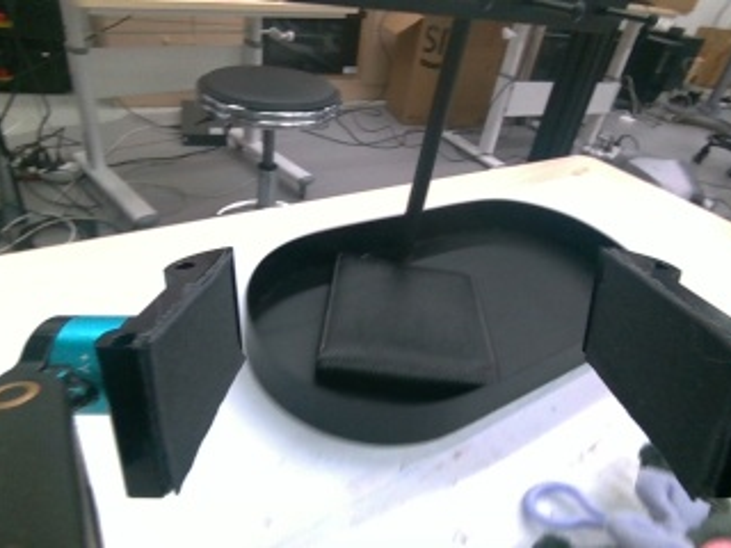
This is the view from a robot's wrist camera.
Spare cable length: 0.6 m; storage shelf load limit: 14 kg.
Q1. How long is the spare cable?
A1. The spare cable is 0.6 m long.

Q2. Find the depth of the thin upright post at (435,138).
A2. 0.321m

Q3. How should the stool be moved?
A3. Lift it by the seat.

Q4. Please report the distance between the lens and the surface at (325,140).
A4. 2.280m

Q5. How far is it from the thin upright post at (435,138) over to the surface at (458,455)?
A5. 0.194m

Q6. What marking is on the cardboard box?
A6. The cardboard box has large dark letters printed on it.

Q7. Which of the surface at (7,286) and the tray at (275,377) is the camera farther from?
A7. the surface at (7,286)

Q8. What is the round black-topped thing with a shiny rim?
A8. It is a stool.

